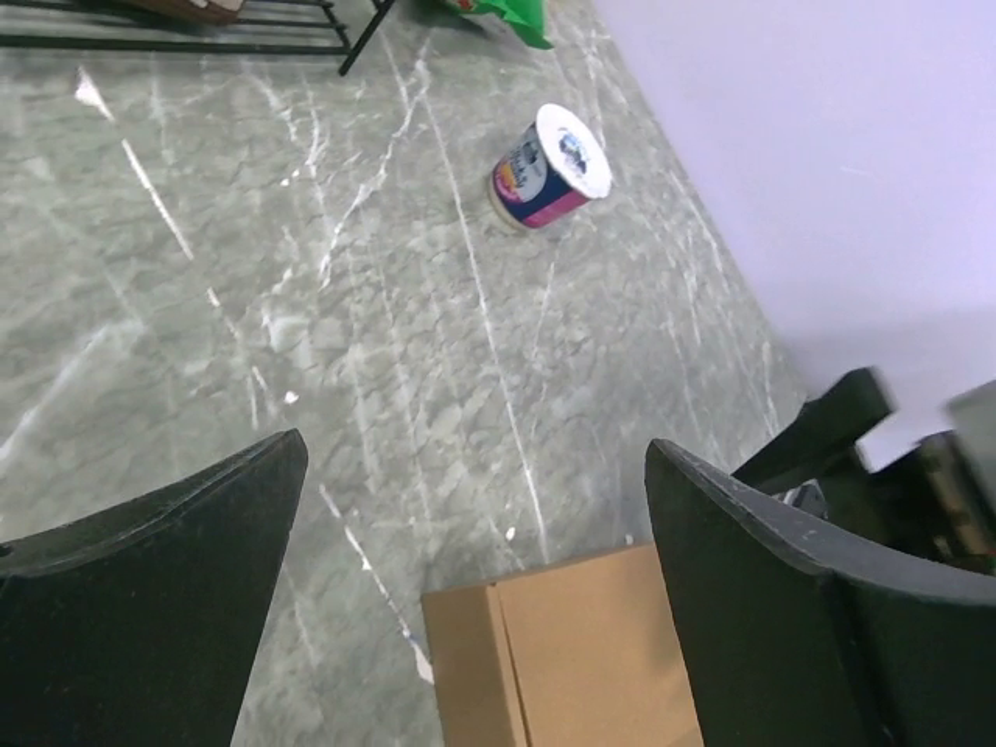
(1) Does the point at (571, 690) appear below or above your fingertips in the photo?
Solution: In the photo, the point at (571, 690) is below the fingertips.
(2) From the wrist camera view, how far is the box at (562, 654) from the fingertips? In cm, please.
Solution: Distance from the claw tips to the box at (562, 654) is estimated at 16.1 centimeters.
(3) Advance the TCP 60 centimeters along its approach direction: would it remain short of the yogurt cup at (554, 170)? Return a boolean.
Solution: false
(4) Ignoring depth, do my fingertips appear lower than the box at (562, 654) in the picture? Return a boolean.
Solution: False.
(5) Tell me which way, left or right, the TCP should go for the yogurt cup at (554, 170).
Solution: From the hand's current position, the yogurt cup at (554, 170) is to the right.
